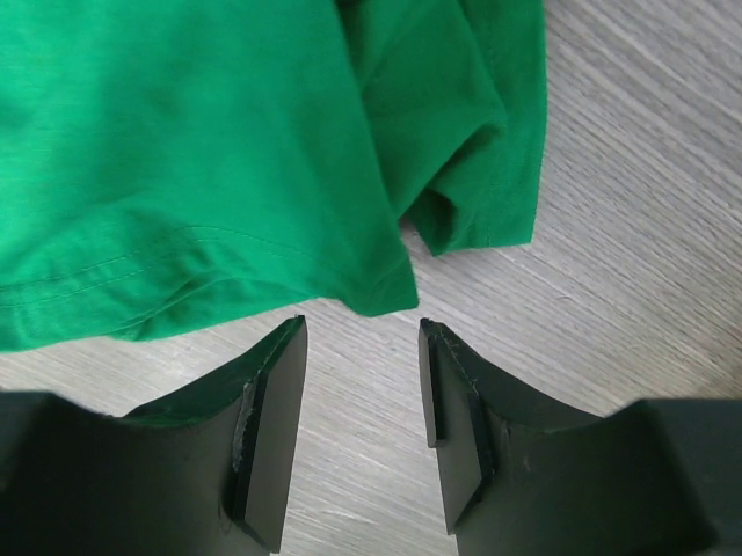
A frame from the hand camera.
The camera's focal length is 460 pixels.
how far ahead of the gripper tips is the green t-shirt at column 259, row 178 along its axis
Report lengths in inches.
=> 0.4
How far is the green t-shirt displaced sideways from the gripper fingers in inches? Count right as positive.
=> -1.0
